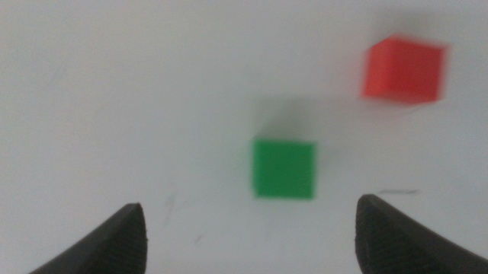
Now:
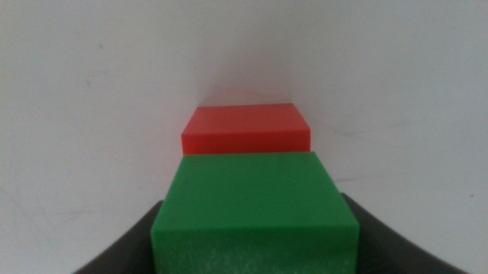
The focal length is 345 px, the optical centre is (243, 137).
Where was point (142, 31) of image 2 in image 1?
[346, 10]
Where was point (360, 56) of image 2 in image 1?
[446, 47]
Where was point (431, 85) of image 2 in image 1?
[478, 69]
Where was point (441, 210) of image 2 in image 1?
[478, 142]
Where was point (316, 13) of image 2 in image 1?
[429, 21]
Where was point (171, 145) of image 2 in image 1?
[345, 69]
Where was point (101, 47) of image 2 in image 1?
[324, 13]
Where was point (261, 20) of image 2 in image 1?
[404, 18]
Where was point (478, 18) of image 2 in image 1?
out of view
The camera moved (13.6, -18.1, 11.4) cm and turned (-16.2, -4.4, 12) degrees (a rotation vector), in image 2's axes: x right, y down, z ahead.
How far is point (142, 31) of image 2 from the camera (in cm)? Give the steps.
In image 1: (346, 10)
Lens distortion: small
With the camera's turn undone = (346, 10) rotated by (16.2, 4.4, -12) degrees = (350, -150)
Shift in x = 350 - 142 = 208 px
Pixels from centre = 350 - 243 = 107 px
Depth = (focal length * move right - pixels from centre * move ahead) / shift = (345 * 13.6 - 107 * 11.4) / 208 = (4692 - 1219.8) / 208 = 3472.2 / 208 = 16.7 cm
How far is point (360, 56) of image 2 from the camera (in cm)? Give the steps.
In image 1: (446, 47)
Lens distortion: small
With the camera's turn undone = (446, 47) rotated by (16.2, 4.4, -12) degrees = (478, -132)
Shift in y = -132 - 56 = -188 px
Pixels from centre = -132 - 137 = -269 px
Depth = (focal length * move down - pixels from centre * move ahead) / shift = (345 * (-18.1) - (-269) * 11.4) / (-188) = (-6244.5 - (-3066.6)) / (-188) = -3177.9 / (-188) = 16.9 cm
